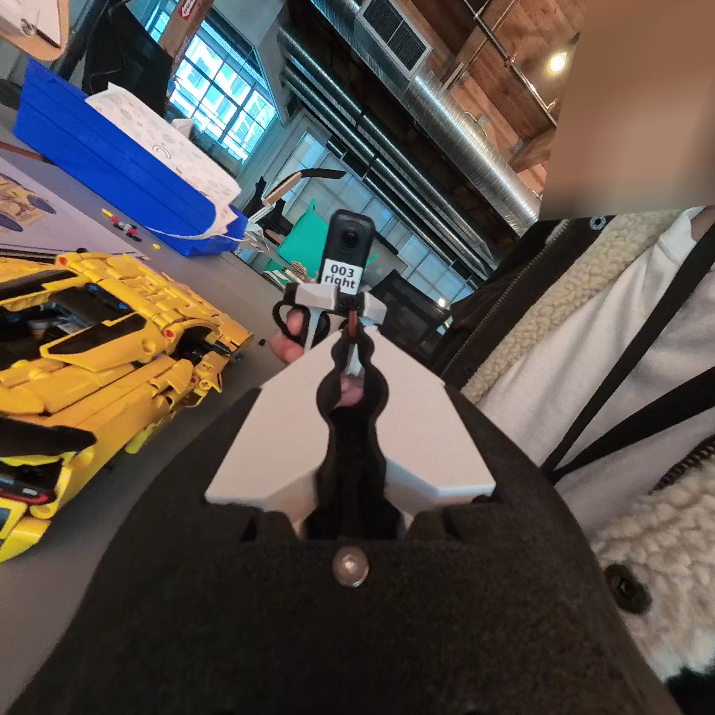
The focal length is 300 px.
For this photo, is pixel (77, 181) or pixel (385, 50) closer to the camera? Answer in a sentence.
Pixel (77, 181) is closer.
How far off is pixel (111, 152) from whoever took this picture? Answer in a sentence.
It's 43.8 cm away.
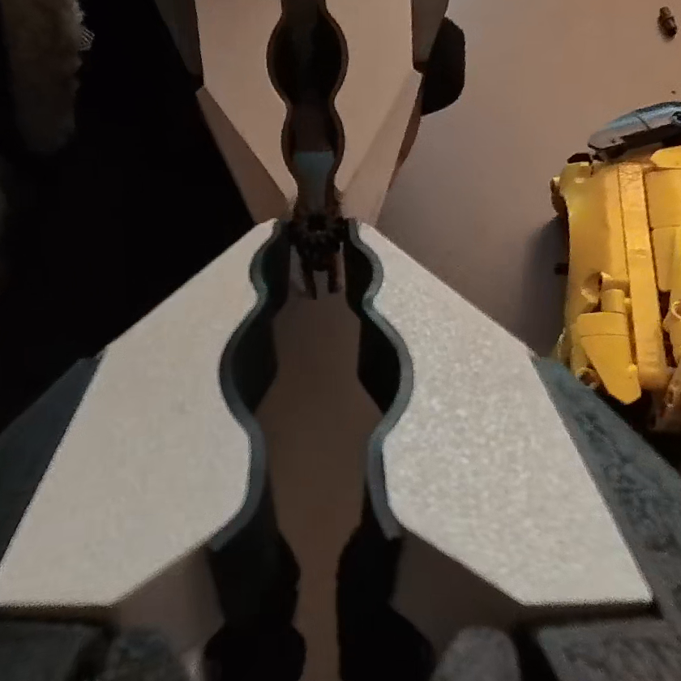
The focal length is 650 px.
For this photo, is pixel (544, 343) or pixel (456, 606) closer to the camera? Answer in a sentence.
Pixel (456, 606) is closer.
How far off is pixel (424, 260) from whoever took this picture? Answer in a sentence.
It's 27.5 cm away.
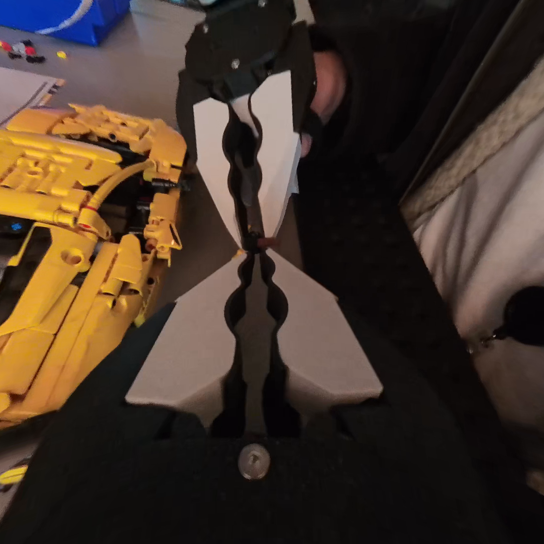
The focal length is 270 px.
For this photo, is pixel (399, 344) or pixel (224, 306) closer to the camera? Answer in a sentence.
Pixel (224, 306) is closer.
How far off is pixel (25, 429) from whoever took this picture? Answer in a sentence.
It's 8.6 cm away.
